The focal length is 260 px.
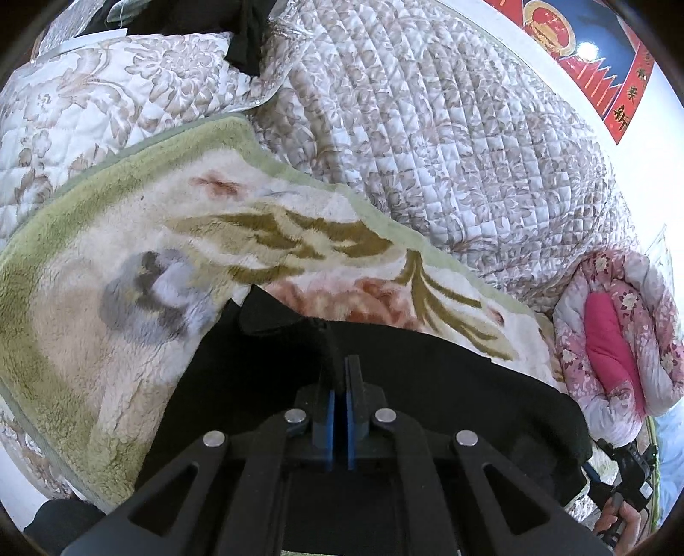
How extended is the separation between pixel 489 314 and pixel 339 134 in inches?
15.71

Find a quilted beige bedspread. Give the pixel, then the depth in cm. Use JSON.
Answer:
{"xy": [449, 128], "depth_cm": 38.7}

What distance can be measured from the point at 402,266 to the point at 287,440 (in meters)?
0.331

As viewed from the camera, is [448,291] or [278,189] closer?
[278,189]

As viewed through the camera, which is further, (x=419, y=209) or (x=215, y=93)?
(x=419, y=209)

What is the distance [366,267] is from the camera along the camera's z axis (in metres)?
0.341

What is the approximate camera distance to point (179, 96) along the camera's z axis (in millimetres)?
203

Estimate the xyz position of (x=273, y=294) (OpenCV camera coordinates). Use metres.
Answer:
(-0.058, 0.000, 0.229)

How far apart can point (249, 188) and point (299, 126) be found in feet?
0.614

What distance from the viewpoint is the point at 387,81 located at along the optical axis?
1.128ft

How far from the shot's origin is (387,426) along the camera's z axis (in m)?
0.072

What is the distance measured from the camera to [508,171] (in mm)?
403

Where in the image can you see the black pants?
(427, 376)

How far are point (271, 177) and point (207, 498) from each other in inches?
15.27

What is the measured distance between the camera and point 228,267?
7.94 inches

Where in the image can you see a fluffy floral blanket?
(107,333)

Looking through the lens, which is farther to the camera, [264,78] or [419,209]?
[419,209]

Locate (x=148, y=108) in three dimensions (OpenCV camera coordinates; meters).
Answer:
(-0.202, -0.198, 0.170)

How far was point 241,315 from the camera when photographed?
177mm

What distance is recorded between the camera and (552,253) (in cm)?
48.3
